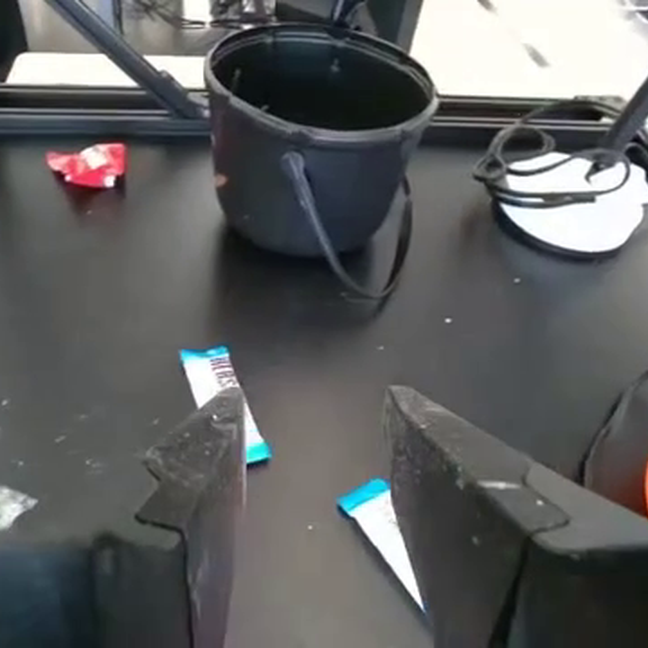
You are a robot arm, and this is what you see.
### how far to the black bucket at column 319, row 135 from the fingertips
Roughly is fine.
299 mm.

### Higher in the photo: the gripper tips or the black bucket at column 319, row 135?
The black bucket at column 319, row 135.

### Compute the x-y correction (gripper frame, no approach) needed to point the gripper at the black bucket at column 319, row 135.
Right: 26 mm; up: 36 mm.

